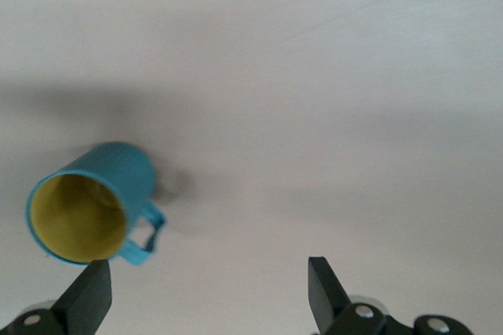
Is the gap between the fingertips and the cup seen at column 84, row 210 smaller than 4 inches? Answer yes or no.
No
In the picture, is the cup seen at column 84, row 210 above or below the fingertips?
Above
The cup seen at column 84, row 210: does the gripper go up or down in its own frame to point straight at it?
Down
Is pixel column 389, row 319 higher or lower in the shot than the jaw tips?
Lower
